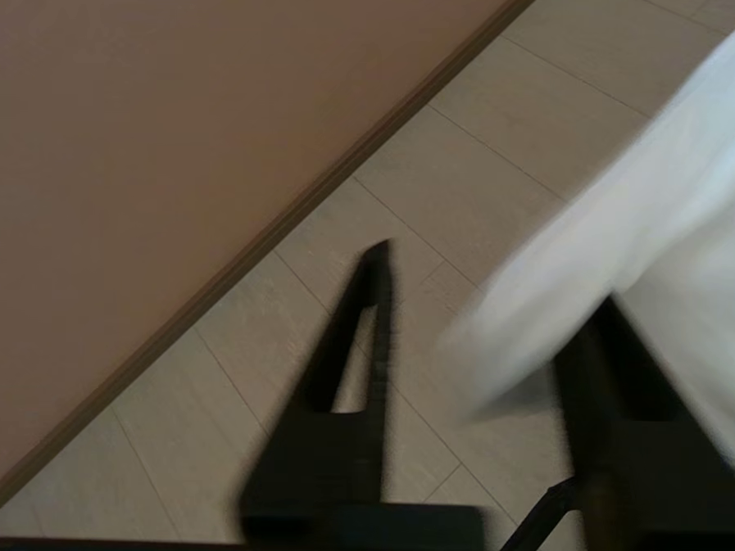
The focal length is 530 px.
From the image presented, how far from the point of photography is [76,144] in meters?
0.668

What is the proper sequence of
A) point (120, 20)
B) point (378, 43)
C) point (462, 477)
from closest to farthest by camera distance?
point (120, 20) < point (462, 477) < point (378, 43)

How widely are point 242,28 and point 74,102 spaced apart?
21.9 centimetres

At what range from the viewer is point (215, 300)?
96.6 cm

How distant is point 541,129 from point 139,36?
0.599 meters

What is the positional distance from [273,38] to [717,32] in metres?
0.701

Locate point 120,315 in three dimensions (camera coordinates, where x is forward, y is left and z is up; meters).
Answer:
(0.877, 0.385, -0.064)

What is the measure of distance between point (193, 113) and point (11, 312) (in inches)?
14.23

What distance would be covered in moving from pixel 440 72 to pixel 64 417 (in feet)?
2.878

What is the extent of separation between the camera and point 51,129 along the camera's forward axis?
2.106 ft

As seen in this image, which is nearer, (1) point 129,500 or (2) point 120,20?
(2) point 120,20

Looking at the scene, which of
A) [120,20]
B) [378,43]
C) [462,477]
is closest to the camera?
[120,20]

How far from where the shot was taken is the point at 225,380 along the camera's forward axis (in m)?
0.901

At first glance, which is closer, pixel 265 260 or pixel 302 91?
pixel 302 91

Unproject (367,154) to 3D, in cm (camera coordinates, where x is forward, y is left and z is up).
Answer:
(98.0, -0.2, 22.1)

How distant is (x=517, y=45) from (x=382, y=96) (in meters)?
0.275

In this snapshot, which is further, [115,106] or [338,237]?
[338,237]

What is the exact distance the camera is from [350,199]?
0.966 meters

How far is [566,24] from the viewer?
0.928 m

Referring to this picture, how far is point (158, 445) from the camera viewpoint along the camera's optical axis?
0.898 m

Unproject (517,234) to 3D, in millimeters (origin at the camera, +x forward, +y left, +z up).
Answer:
(818, -236, 64)

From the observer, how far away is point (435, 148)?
93.8 centimetres

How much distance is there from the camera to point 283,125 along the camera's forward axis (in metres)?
0.834
